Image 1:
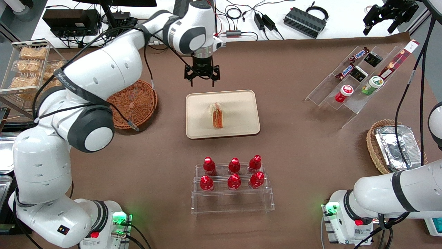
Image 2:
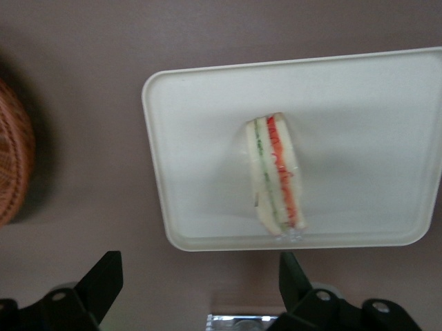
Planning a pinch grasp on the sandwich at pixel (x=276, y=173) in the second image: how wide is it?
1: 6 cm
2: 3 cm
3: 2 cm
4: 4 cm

1

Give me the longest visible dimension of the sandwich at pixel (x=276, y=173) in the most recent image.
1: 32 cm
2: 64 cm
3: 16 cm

3

